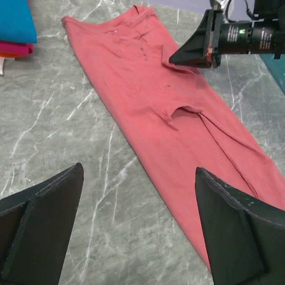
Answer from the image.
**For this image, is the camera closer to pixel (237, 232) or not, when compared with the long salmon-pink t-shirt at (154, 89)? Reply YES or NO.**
YES

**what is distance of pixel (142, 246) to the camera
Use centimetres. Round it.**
36 cm

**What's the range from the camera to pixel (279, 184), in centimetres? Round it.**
51 cm

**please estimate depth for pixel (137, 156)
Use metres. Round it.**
0.42 m

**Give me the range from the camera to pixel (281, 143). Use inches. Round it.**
22 in

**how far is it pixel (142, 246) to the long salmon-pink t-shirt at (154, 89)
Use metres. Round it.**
0.30 m

